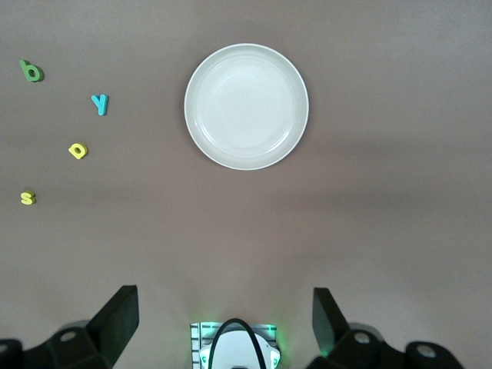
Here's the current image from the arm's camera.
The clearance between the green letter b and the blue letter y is 0.078 m.
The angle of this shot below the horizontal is 68 degrees.
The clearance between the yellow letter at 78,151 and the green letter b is 0.108 m.
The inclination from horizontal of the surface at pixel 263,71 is 10 degrees.
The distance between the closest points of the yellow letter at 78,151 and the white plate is 0.189 m.
